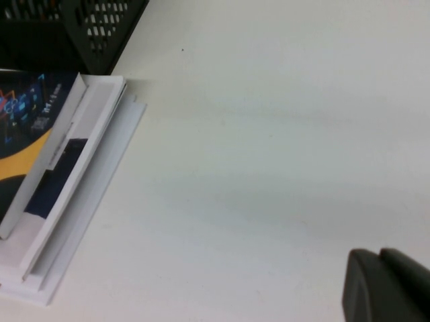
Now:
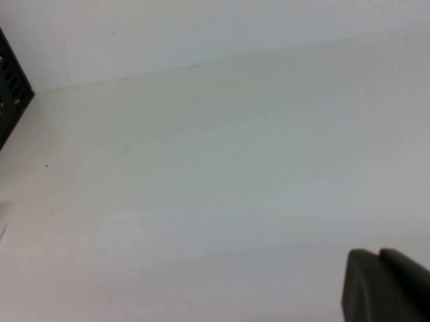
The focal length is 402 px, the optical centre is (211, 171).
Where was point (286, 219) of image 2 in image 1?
[418, 170]
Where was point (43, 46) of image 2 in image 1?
out of view
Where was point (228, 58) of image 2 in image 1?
out of view
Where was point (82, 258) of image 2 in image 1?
[214, 157]
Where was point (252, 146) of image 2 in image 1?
[398, 78]
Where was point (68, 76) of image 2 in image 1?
out of view
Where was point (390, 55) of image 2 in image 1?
out of view
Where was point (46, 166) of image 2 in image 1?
[183, 51]
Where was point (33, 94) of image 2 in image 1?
out of view
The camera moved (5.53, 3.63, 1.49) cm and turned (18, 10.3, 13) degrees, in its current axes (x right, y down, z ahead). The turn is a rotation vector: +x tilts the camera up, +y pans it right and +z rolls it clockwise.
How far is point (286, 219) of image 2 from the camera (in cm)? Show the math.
Same point in image 1: (418, 170)
Lens distortion: small
With the camera's turn undone = (418, 170) rotated by (-18, -10.3, -13) degrees = (347, 257)
Parallax in x = 347 − 286 = 61 px
Pixels from centre = 347 − 211 = 136 px
Depth = (focal length × move right − pixels from centre × move ahead) / parallax = (402 × 5.53 − 136 × 1.49) / 61 = (2223.06 − 202.64) / 61 = 2020.42 / 61 = 33.1 cm
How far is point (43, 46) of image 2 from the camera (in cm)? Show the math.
Same point in image 1: out of view, so can't triangulate
Estimated depth ≈ 58.0 cm
